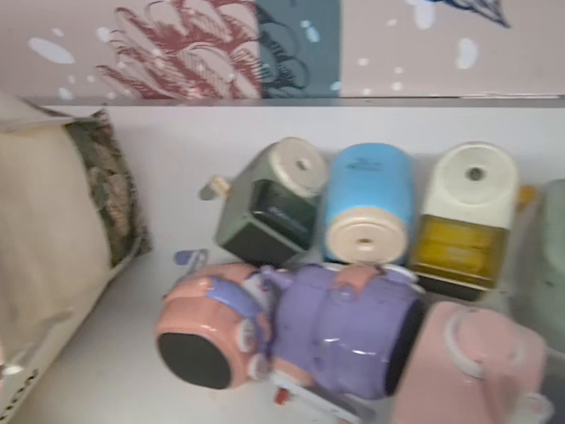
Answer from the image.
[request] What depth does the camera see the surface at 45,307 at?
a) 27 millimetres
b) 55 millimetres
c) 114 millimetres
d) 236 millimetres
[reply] d) 236 millimetres
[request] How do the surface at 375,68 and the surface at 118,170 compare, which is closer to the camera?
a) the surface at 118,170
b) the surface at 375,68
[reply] a) the surface at 118,170
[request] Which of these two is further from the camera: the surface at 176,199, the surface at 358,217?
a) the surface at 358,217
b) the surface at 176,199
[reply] b) the surface at 176,199
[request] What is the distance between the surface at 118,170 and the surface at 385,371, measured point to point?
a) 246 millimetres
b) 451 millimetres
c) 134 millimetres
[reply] a) 246 millimetres
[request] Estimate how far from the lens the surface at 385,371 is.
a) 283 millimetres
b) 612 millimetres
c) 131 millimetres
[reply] a) 283 millimetres
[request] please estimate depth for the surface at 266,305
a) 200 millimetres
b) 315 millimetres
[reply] b) 315 millimetres
